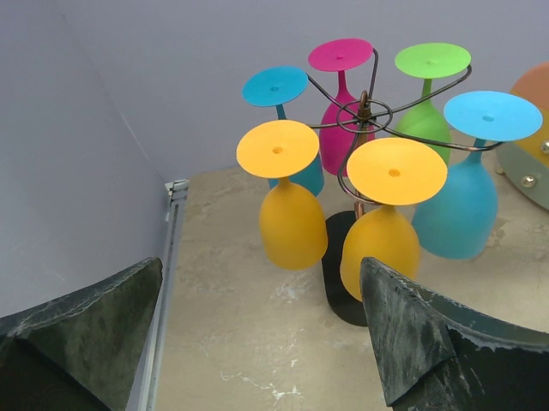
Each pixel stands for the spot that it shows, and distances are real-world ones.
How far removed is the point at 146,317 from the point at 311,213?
10.02 inches

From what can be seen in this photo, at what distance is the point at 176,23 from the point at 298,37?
0.704 ft

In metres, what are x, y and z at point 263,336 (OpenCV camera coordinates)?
(-0.024, 0.207, 0.537)

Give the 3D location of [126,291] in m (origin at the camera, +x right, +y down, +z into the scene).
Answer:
(-0.051, 0.028, 0.112)

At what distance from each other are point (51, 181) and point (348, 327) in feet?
1.580

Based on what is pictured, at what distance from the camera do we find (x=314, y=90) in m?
0.687

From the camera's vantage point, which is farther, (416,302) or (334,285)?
(334,285)

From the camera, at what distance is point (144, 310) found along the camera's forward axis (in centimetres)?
12.7

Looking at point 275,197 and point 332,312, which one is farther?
point 332,312

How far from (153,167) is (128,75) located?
0.224 meters

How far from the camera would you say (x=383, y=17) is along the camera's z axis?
23.34 inches

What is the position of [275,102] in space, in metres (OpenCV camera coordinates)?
(-0.003, -0.112, 0.352)

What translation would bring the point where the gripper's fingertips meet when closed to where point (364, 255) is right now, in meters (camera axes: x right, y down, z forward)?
(0.089, 0.020, 0.170)

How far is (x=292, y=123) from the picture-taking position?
1.043 ft

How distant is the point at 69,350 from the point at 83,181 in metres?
0.511

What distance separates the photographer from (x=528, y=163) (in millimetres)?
563

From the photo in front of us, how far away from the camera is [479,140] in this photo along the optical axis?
11.01 inches

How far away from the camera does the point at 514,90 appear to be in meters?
0.548

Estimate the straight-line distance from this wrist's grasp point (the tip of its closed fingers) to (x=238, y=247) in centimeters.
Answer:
51.8

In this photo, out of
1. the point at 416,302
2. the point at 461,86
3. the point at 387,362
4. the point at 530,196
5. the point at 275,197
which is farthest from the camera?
the point at 461,86

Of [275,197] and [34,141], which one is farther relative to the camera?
[34,141]

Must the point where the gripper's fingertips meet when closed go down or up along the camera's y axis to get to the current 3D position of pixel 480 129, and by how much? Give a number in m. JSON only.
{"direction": "up", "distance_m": 0.091}

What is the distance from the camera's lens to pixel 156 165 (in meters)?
0.789

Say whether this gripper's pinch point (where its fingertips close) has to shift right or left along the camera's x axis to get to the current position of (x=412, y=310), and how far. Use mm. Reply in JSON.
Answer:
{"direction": "right", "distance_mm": 45}

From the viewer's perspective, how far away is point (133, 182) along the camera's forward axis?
26.51 inches

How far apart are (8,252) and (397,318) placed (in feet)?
1.399

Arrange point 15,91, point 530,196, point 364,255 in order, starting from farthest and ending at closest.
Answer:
point 530,196 → point 15,91 → point 364,255
